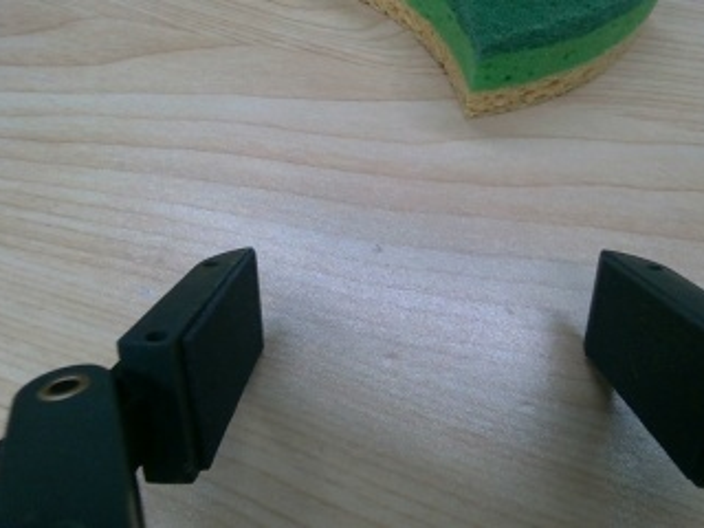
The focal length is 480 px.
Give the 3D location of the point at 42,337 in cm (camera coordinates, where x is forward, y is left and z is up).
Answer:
(11.2, 6.9, -1.7)

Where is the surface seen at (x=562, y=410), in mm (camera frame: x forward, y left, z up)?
(98, -45, -31)

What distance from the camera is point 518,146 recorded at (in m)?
0.131

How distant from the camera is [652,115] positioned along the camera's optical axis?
0.135m

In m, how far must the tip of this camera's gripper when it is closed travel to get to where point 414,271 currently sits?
0.006

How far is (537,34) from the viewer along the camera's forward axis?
0.374 feet

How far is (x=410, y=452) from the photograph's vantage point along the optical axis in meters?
0.096

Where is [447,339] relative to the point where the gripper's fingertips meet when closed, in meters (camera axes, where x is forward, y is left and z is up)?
(-0.005, -0.005, -0.011)

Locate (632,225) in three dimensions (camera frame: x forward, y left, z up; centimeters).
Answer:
(11.8, -7.2, 1.0)

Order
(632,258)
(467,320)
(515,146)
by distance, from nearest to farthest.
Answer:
1. (632,258)
2. (467,320)
3. (515,146)

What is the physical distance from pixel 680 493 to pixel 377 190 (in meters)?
0.094

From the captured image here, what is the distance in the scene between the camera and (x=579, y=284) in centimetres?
11.1

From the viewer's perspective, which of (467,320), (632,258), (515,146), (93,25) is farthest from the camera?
(93,25)

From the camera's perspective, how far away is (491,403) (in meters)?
0.100

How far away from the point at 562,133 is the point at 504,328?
0.209 feet

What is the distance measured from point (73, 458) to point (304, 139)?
0.336 ft

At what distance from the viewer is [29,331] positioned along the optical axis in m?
0.113

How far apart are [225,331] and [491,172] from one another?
0.278ft

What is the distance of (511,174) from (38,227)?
0.404 feet

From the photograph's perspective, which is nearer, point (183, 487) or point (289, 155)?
point (183, 487)

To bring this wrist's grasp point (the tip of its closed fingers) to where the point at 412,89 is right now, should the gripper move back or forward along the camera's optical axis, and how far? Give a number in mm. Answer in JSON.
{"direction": "forward", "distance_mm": 32}

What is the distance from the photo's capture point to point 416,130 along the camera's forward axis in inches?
5.33

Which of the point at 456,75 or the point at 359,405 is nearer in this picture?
the point at 359,405

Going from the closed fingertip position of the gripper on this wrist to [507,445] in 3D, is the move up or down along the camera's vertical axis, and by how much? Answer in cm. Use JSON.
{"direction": "down", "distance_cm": 3.1}

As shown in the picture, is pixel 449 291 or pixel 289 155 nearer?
pixel 449 291

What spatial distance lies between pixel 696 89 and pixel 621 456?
4.55 inches

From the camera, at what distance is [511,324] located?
10.7 centimetres
